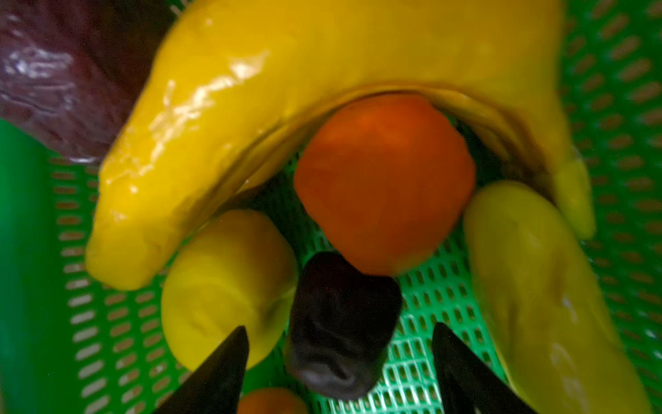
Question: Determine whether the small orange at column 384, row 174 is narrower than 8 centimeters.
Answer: Yes

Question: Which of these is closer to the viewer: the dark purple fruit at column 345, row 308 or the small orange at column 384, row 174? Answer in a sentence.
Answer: Checking the dark purple fruit at column 345, row 308 against the small orange at column 384, row 174, the one with less depth is the small orange.

